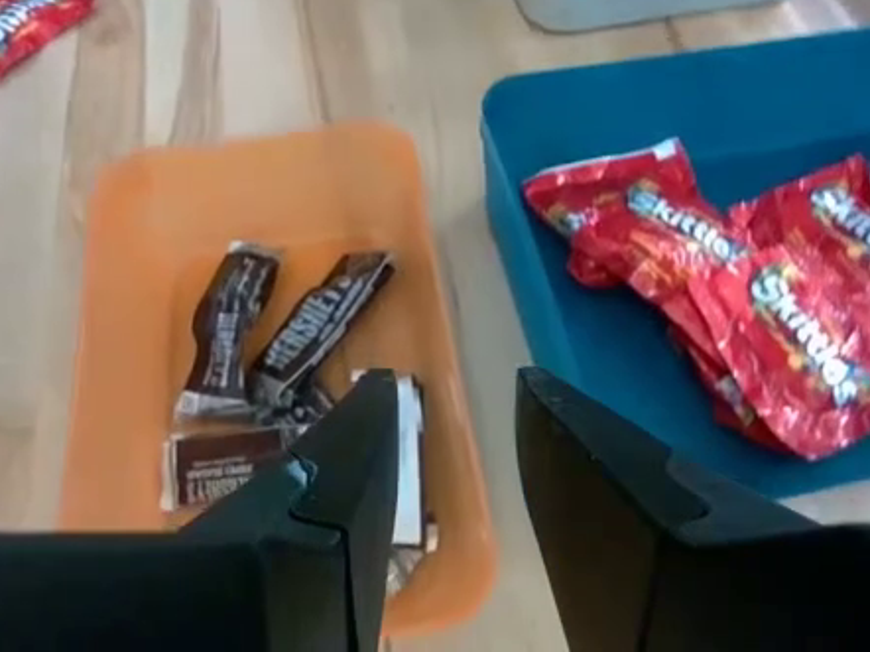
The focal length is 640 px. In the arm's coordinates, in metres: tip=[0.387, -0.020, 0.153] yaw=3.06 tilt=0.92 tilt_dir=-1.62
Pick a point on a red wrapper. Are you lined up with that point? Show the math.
Red wrapper: at (0, 28)
Going straight down, the gripper lands at: (459, 534)
Error right in the image ≈ -0.257 m
Error up in the image ≈ 0.286 m
Image right, in the arm's axes = (cos(yaw), sin(yaw)) = (cos(3.06), sin(3.06)) = (-0.997, 0.082)
Image up, in the arm's axes = (-sin(yaw), cos(yaw)) = (-0.082, -0.997)
Move = error right * image right + error up * image up = -0.257 * (-0.997, 0.082) + 0.286 * (-0.082, -0.997) = (0.233, -0.306) m
New position = tip + move = (0.387, -0.020) + (0.233, -0.306) = (0.620, -0.326) m
Distance to move = sqrt(0.233^2 + (-0.306)^2) = 0.385 m
Lined up (within 0.02 m)? 0.385 >= 0.02, so no
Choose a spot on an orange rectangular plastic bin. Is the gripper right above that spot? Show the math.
Orange rectangular plastic bin: at (310, 192)
Going straight down, the gripper lands at: (459, 534)
Error right in the image ≈ -0.061 m
Error up in the image ≈ 0.148 m
Image right, in the arm's axes = (cos(yaw), sin(yaw)) = (cos(3.06), sin(3.06)) = (-0.997, 0.082)
Image up, in the arm's axes = (-sin(yaw), cos(yaw)) = (-0.082, -0.997)
Move = error right * image right + error up * image up = -0.061 * (-0.997, 0.082) + 0.148 * (-0.082, -0.997) = (0.049, -0.153) m
New position = tip + move = (0.387, -0.020) + (0.049, -0.153) = (0.436, -0.173) m
Distance to move = sqrt(0.049^2 + (-0.153)^2) = 0.161 m
Lined up (within 0.02 m)? 0.161 >= 0.02, so no
